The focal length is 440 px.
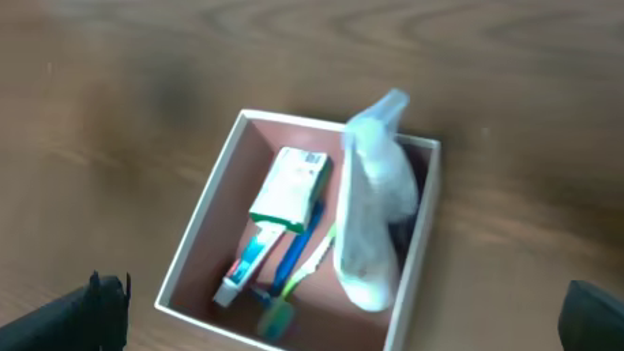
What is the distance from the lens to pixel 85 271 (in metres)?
0.505

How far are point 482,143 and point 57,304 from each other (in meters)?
0.422

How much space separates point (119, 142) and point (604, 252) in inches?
21.46

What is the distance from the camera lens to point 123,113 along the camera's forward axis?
0.589m

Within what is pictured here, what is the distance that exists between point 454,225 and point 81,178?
0.446 m

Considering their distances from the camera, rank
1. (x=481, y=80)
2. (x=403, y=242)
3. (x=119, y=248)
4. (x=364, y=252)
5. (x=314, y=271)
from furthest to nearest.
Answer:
(x=119, y=248) > (x=481, y=80) > (x=314, y=271) > (x=403, y=242) > (x=364, y=252)

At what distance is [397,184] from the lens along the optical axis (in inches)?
12.43

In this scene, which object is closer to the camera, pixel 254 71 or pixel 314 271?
pixel 314 271

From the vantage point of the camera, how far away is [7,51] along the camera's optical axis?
717 millimetres

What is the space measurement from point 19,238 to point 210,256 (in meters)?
0.289

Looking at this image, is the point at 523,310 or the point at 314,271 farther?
the point at 314,271

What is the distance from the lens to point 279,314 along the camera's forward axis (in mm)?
413

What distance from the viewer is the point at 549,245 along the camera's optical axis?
15.05 inches

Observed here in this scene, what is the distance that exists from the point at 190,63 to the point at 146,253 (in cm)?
25.7

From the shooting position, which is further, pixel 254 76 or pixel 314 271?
pixel 254 76

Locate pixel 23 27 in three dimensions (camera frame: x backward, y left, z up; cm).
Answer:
(-73.4, 46.8, 24.1)

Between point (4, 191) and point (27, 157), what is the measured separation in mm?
50

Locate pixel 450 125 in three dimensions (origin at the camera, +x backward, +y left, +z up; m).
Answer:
(-0.456, -0.146, 0.052)

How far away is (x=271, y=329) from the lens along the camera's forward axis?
0.409 meters

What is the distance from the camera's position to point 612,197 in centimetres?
38.2

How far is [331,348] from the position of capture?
1.298 feet

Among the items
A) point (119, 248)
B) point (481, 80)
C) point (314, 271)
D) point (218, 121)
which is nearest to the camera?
point (314, 271)

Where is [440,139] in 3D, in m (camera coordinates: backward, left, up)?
(-0.452, -0.135, 0.038)
